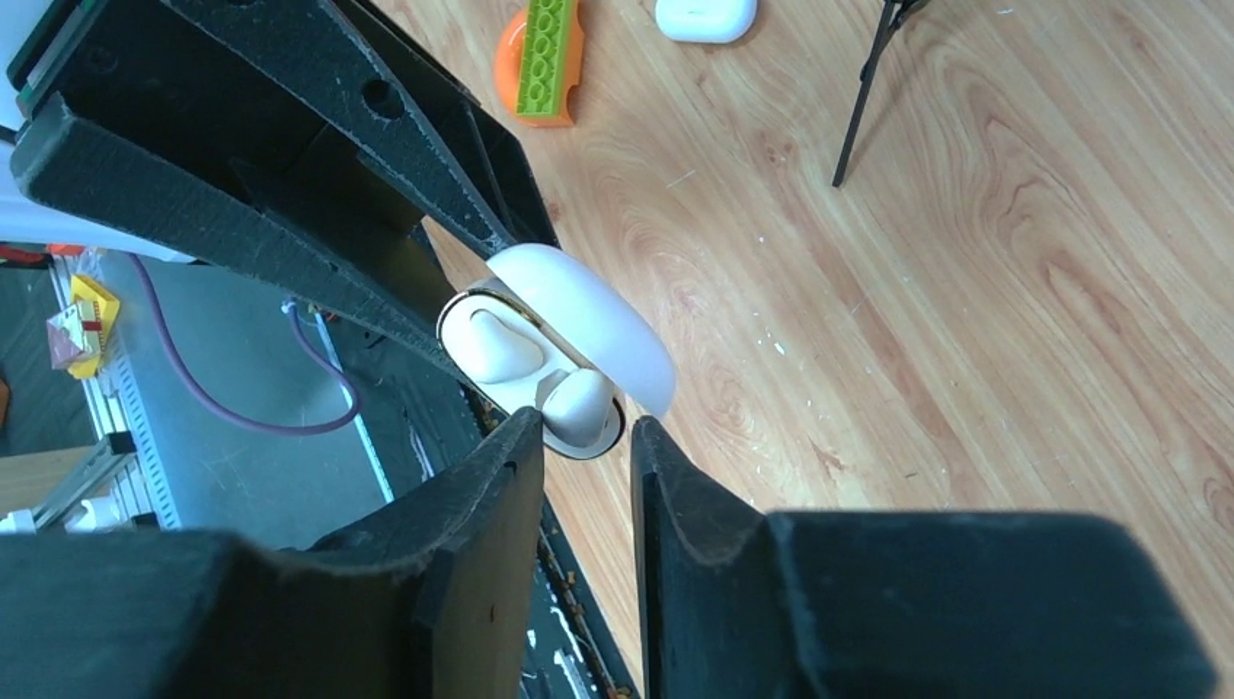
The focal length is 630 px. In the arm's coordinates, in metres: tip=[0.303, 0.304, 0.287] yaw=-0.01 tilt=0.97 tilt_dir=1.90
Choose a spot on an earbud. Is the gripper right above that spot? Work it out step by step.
Earbud: pixel (495, 356)
Spot straight below the gripper: (585, 421)
Gap right in the image ≈ -0.014 m
Gap up in the image ≈ 0.015 m
Image right, in the arm's axes = (cos(yaw), sin(yaw)) = (cos(-0.01), sin(-0.01)) = (1.000, -0.010)
Image up, in the arm's axes = (-sin(yaw), cos(yaw)) = (0.010, 1.000)
Move = gap right · image right + gap up · image up = -0.014 · (1.000, -0.010) + 0.015 · (0.010, 1.000) = (-0.014, 0.015) m
Goal = tip + move = (0.303, 0.304) + (-0.014, 0.015) = (0.289, 0.319) m
Distance to move = √((-0.014)² + 0.015²) = 0.021 m
Lined up (within 0.02 m)? 0.021 ≥ 0.02, so no
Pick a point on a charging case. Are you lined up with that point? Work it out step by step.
Charging case: pixel (696, 28)
Spot straight below the gripper: (585, 421)
Gap right in the image ≈ -0.055 m (measured in the arm's xy plane; from this camera angle, the point appears right of the landing spot)
Gap up in the image ≈ 0.224 m
Image right, in the arm's axes = (cos(yaw), sin(yaw)) = (cos(-0.01), sin(-0.01)) = (1.000, -0.010)
Image up, in the arm's axes = (-sin(yaw), cos(yaw)) = (0.010, 1.000)
Move = gap right · image right + gap up · image up = -0.055 · (1.000, -0.010) + 0.224 · (0.010, 1.000) = (-0.053, 0.225) m
Goal = tip + move = (0.303, 0.304) + (-0.053, 0.225) = (0.250, 0.529) m
Distance to move = √((-0.053)² + 0.225²) = 0.231 m
Lined up (within 0.02 m)? 0.231 ≥ 0.02, so no
